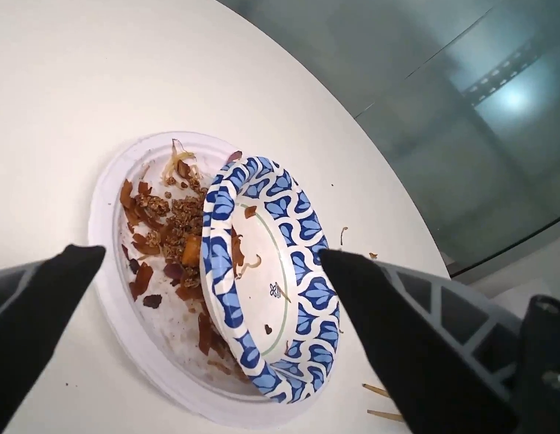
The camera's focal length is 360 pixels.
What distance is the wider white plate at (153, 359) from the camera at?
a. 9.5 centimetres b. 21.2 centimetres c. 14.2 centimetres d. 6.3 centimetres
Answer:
b
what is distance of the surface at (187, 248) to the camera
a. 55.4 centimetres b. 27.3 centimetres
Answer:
b
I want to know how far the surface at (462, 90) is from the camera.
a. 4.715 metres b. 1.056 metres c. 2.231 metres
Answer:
b
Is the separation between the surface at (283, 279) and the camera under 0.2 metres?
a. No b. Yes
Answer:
a
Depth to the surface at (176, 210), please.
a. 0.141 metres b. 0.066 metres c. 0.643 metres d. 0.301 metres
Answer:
d
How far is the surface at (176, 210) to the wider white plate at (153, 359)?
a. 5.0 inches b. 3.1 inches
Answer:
a
